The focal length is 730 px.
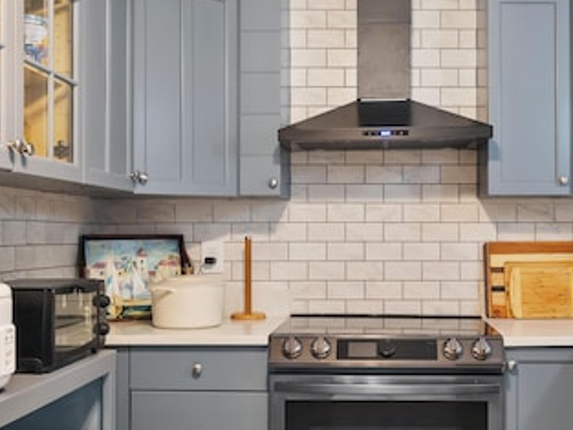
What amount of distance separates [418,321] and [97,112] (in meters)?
1.41

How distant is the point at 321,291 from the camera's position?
3.11 meters

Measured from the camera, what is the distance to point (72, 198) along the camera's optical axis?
9.89 ft

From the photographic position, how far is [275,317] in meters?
3.09

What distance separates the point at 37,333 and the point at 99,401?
0.41 meters

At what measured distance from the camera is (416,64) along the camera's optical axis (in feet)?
10.0

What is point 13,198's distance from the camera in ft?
8.43

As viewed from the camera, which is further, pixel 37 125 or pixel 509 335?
pixel 509 335

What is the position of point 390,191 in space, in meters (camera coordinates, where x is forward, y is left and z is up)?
(3.09, -0.45, 0.10)

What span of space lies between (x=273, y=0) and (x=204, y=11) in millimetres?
271

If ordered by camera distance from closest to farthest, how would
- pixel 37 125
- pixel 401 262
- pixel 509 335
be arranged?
pixel 37 125 → pixel 509 335 → pixel 401 262

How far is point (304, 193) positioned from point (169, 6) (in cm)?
91

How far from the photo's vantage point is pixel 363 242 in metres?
3.10

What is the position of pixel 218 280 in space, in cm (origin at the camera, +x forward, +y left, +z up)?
(278, 24, -25)

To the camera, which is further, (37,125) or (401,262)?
(401,262)

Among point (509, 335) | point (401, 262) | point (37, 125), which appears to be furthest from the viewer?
point (401, 262)

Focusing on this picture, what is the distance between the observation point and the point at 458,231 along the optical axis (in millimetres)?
3051

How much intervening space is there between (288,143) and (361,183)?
1.53 feet

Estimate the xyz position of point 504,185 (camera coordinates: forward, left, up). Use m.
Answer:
(2.75, -0.84, 0.11)

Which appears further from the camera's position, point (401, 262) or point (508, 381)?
point (401, 262)

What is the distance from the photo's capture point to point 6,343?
5.59 ft

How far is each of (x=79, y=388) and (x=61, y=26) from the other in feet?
3.44

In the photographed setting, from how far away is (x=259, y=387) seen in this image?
8.26 feet
